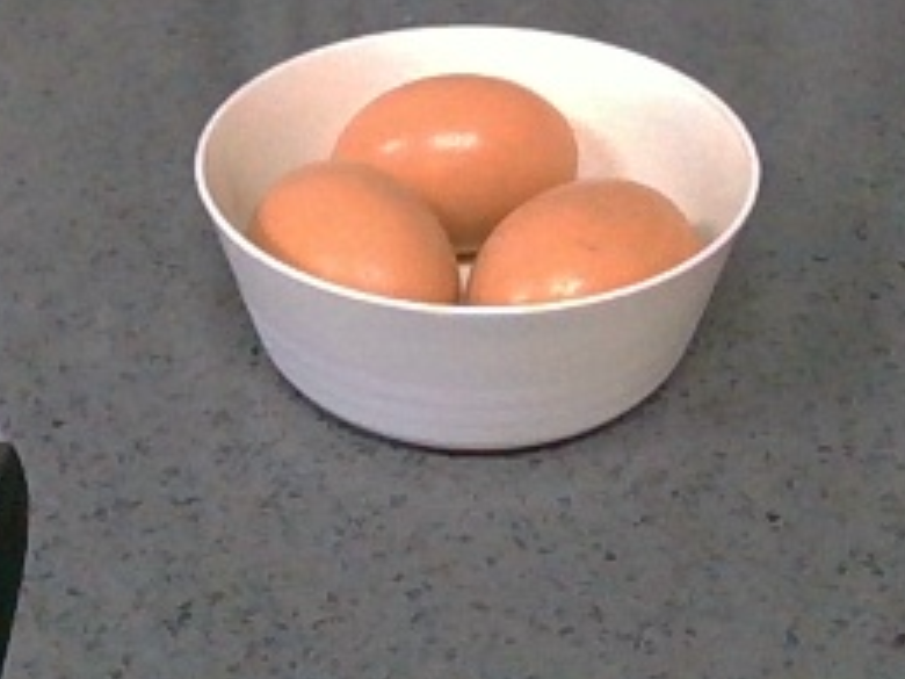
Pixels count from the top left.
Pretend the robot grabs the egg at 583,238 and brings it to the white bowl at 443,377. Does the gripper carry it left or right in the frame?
left

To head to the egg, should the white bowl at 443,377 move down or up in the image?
up

